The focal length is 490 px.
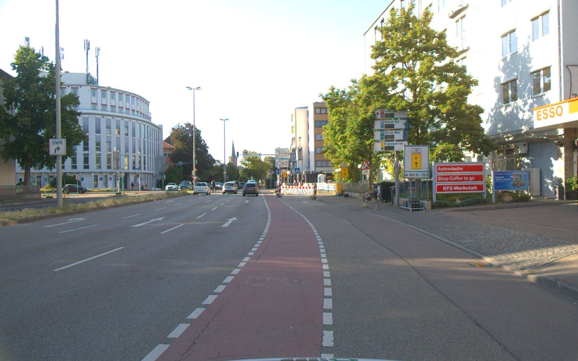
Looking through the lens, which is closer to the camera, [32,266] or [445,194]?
[32,266]

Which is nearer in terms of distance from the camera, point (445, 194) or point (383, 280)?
point (383, 280)

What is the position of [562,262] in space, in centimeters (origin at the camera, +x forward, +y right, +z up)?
(872, 482, -146)

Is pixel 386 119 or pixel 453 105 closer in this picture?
pixel 453 105

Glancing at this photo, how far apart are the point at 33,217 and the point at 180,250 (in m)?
11.3

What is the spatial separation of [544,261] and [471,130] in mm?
17899

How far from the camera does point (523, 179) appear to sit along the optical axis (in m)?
24.0

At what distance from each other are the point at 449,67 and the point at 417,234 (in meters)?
15.8

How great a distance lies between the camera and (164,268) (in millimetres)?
8750

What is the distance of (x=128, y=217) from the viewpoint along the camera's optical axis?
2107 centimetres

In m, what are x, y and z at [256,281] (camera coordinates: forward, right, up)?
(7.52, -0.57, -1.53)

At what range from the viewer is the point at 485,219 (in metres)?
17.2

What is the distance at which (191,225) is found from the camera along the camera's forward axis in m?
17.1

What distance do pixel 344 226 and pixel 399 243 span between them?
14.8 feet

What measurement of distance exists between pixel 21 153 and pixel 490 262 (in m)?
51.3

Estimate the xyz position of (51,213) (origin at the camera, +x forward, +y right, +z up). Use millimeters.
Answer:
(21019, -10464, -1481)

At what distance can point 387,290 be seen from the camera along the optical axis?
23.2 ft

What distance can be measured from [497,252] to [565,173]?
1640cm

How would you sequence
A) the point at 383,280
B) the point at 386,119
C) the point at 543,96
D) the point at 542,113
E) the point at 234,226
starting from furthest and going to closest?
the point at 386,119 > the point at 543,96 > the point at 542,113 > the point at 234,226 > the point at 383,280

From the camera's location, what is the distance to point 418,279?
25.5ft

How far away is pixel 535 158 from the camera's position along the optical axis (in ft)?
86.4

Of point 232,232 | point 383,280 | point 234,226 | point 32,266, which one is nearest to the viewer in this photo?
point 383,280

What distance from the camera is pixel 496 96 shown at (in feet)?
98.9
